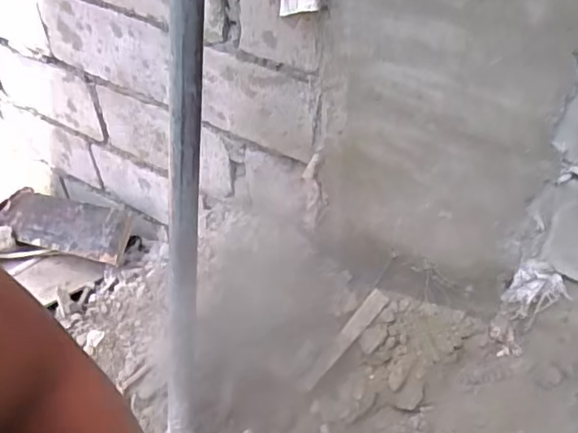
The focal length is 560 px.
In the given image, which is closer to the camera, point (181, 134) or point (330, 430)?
point (181, 134)

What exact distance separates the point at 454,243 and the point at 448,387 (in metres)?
0.300

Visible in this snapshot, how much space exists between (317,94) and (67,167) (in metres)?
0.978

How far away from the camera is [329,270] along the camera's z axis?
4.068 feet

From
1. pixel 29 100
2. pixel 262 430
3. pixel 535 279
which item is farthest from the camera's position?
pixel 29 100

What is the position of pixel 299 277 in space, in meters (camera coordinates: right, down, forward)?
(0.025, 0.138, 1.269)

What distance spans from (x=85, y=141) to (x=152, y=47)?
49.2 centimetres

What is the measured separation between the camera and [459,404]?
109.9 cm

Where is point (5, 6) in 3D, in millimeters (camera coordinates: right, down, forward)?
(-655, -486, 1297)

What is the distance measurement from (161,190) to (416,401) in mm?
797

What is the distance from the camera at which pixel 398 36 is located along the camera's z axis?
2.661 feet

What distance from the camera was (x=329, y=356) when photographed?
3.918 feet

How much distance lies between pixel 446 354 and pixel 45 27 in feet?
3.634

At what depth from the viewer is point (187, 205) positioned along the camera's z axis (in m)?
0.894

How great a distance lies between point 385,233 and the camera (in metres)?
1.109

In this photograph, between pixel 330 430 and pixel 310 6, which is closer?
pixel 310 6

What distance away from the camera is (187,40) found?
28.93 inches

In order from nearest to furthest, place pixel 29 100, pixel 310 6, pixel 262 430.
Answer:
pixel 310 6 → pixel 262 430 → pixel 29 100

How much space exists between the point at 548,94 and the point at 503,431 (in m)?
0.654

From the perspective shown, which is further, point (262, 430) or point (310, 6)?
point (262, 430)

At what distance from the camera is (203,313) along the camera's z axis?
1267 millimetres

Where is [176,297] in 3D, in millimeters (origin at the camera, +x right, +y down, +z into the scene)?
(-199, 143, 992)

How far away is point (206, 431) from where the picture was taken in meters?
1.183
